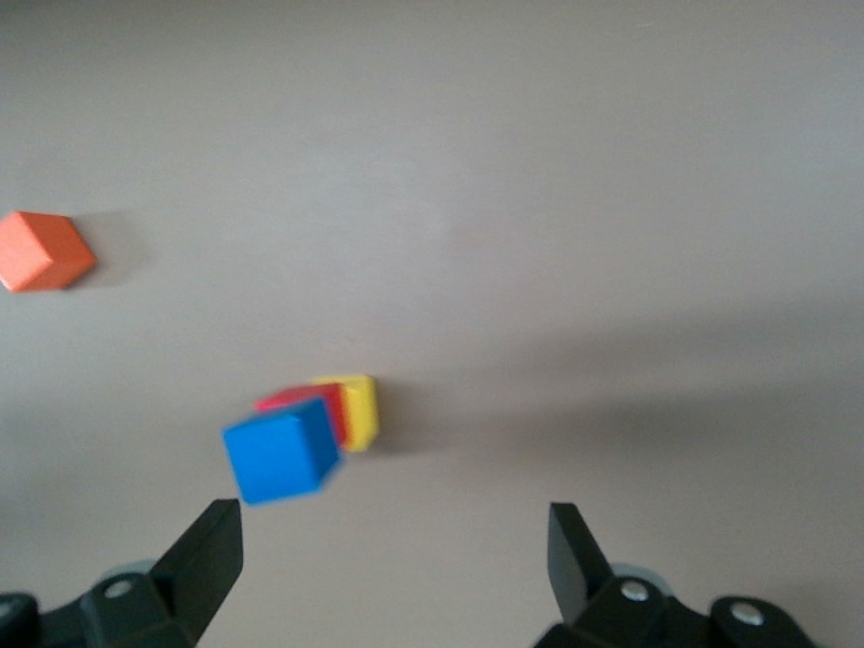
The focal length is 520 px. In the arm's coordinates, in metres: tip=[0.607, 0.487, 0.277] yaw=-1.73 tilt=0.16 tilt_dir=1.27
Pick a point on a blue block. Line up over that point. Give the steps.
Blue block: at (282, 452)
Spot straight below the gripper: (470, 366)
Offset right in the picture ≈ -0.099 m
Offset up in the picture ≈ -0.027 m
Picture right, in the arm's axes = (cos(yaw), sin(yaw)) = (cos(-1.73), sin(-1.73)) = (-0.159, -0.987)
Picture up, in the arm's axes = (-sin(yaw), cos(yaw)) = (0.987, -0.159)
Move = offset right × picture right + offset up × picture up = -0.099 × (-0.159, -0.987) + (-0.027) × (0.987, -0.159) = (-0.011, 0.102) m
Target = tip + move = (0.607, 0.487) + (-0.011, 0.102) = (0.596, 0.589) m
Length of the move = √((-0.011)² + 0.102²) = 0.103 m
Lined up before the move (within 0.02 m)? 0.103 ≥ 0.02, so no
